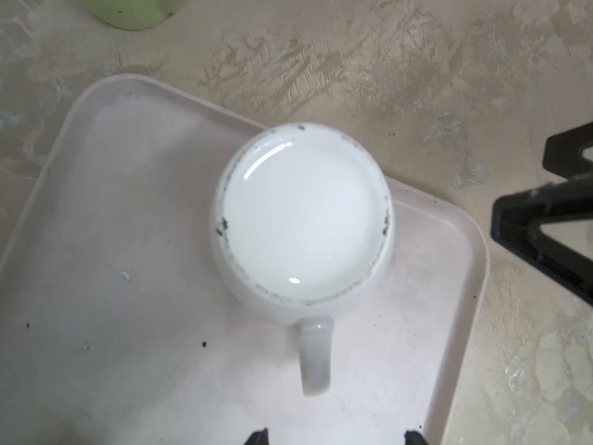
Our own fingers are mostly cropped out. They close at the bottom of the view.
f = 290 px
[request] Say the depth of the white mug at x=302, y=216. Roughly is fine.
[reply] 3 inches
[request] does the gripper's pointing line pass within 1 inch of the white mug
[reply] no
